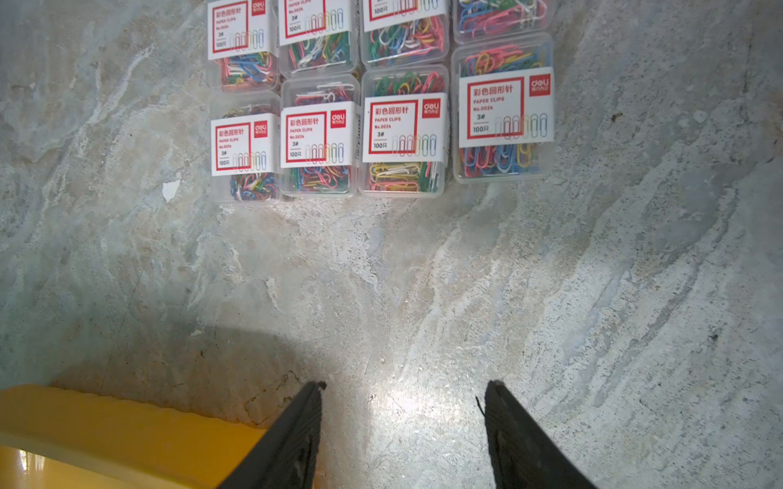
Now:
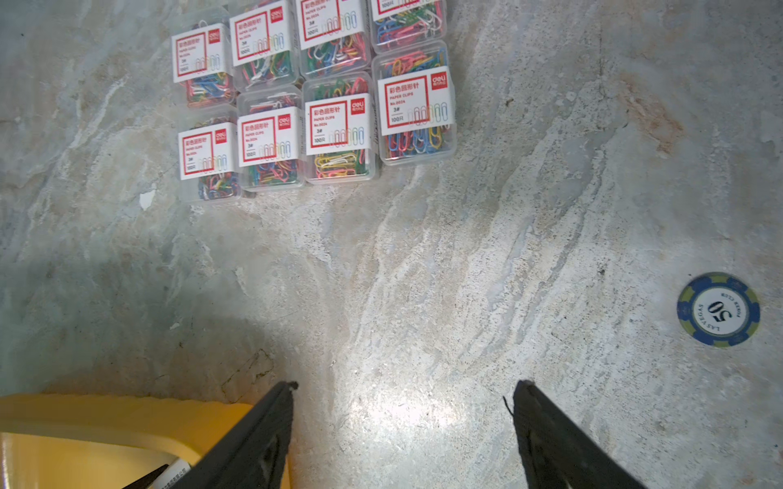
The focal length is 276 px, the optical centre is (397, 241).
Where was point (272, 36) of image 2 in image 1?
[329, 11]
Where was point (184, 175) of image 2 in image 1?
[215, 170]
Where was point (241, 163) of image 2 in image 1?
[283, 163]
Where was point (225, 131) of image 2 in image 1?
[266, 123]
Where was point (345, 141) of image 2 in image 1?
[412, 149]
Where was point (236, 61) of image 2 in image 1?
[283, 40]
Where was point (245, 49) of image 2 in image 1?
[295, 25]
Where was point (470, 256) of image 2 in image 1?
[546, 299]
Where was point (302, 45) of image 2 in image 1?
[366, 26]
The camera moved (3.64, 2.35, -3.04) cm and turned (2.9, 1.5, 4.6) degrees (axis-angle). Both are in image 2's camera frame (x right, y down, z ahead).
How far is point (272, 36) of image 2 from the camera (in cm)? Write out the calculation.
Match in image 1: (329, 11)
Lens distortion: small, but non-square pixels can throw off triangulation
Estimated depth ≈ 20.1 cm
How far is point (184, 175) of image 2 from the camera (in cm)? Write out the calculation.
Match in image 1: (215, 170)
Lens distortion: small
Corrected for the turn = (215, 170) rotated by (-2.9, -1.5, -4.6) degrees = (202, 199)
Disparity in y = 199 - 175 = 24 px
Pixels from centre = 199 - 241 = -42 px
Depth = (focal length × move down - pixels from centre × move ahead) / disparity = (276 × 2.35 - (-42) × (-3.04)) / 24 = (648.6 - 127.68) / 24 = 520.92 / 24 = 21.7 cm
